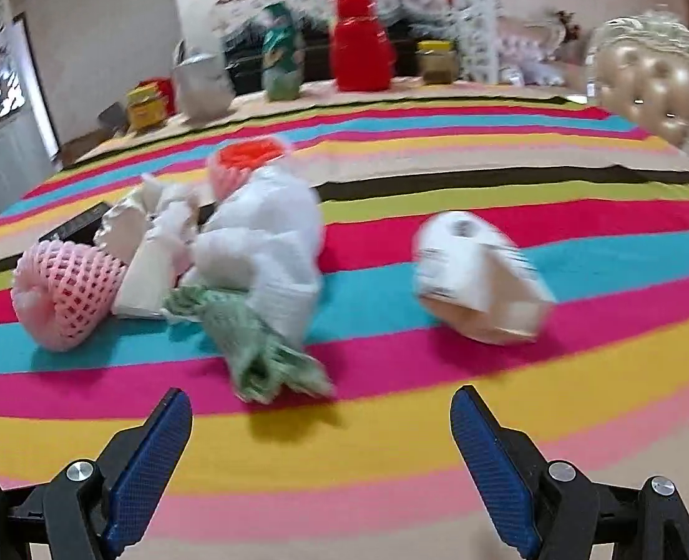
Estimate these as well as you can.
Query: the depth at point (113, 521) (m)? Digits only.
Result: 0.056
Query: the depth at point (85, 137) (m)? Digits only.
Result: 3.264
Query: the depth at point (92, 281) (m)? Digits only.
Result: 0.220
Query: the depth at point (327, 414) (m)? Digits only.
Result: 0.180
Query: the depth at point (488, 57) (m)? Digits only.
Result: 2.026
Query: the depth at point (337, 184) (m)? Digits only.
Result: 0.393
